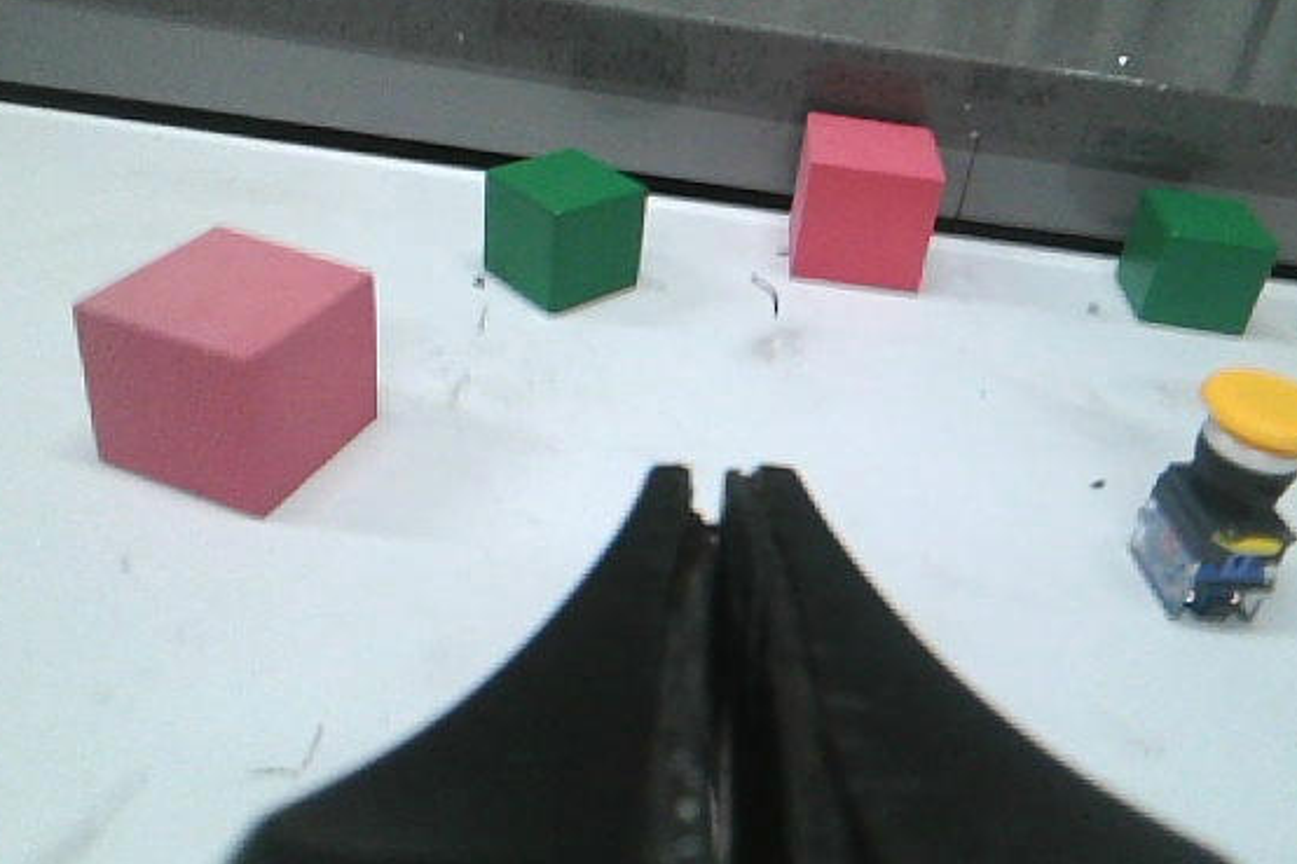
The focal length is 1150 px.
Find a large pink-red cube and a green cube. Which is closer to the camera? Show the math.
Large pink-red cube: pixel (230, 373), depth ≈ 31.7 cm
Green cube: pixel (563, 216), depth ≈ 44.2 cm
Compare the depths: 31.7 < 44.2
Answer: large pink-red cube
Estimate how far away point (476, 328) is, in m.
0.45
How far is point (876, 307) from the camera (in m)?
0.51
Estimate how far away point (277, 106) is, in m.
0.57
